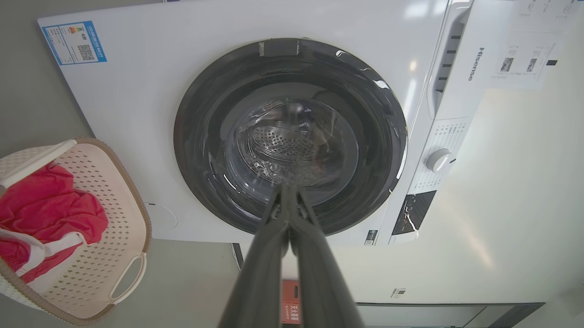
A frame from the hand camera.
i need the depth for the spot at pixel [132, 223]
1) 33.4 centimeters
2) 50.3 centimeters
2
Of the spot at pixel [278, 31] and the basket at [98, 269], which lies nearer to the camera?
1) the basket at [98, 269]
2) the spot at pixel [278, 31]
2
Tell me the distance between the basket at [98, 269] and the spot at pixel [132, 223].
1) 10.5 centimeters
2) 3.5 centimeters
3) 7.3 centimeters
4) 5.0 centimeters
1
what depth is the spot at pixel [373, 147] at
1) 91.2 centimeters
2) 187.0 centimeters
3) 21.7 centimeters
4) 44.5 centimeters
4
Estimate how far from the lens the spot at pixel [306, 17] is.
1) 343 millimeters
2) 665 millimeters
1
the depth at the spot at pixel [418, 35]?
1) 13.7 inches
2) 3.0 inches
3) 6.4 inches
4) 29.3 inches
1
